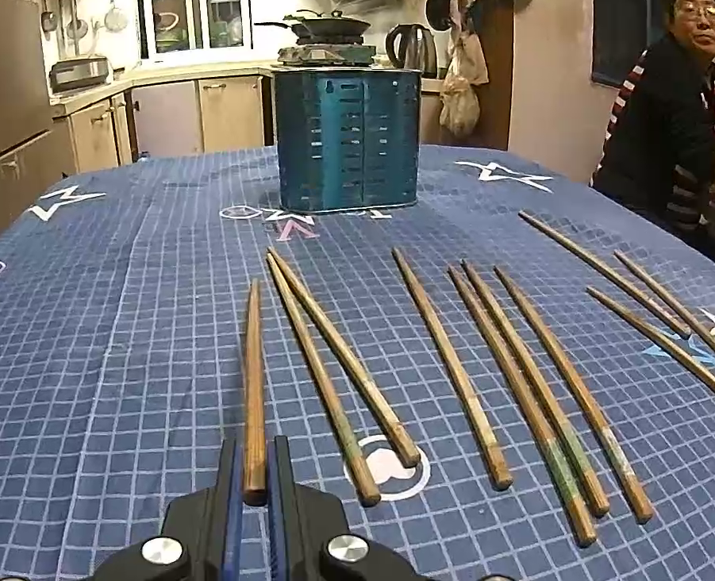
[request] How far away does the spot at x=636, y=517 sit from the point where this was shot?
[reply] 16.6 centimeters.
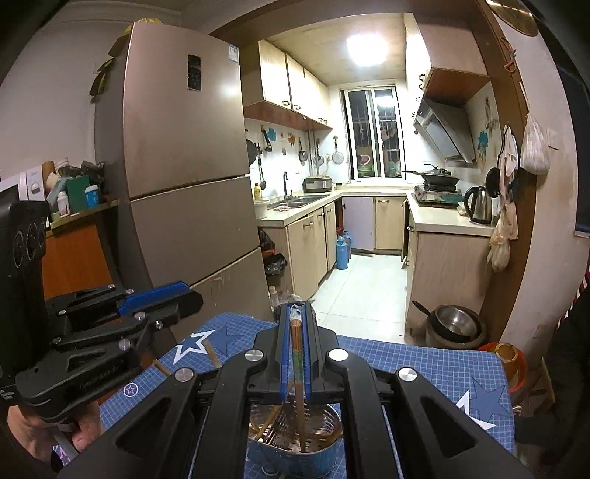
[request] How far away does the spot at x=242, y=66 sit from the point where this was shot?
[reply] 129.8 centimeters.
